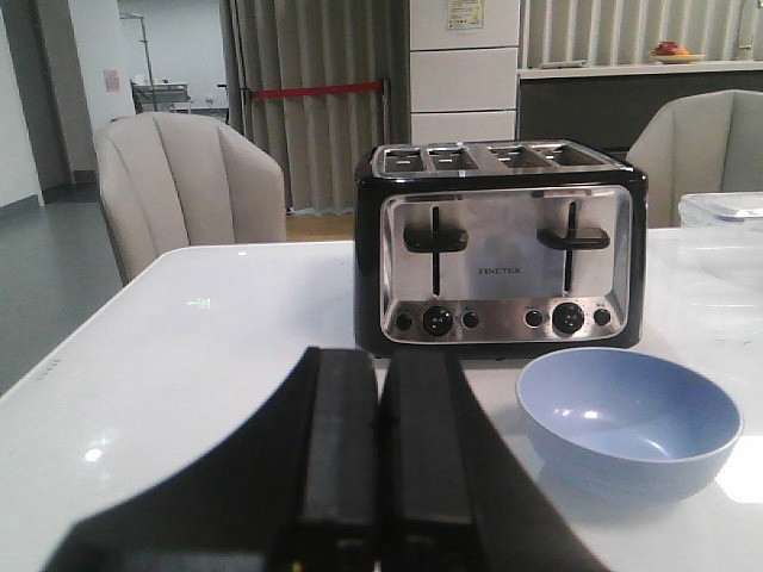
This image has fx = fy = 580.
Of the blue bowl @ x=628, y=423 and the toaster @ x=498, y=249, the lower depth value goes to the blue bowl.
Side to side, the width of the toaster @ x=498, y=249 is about 9.8 inches.
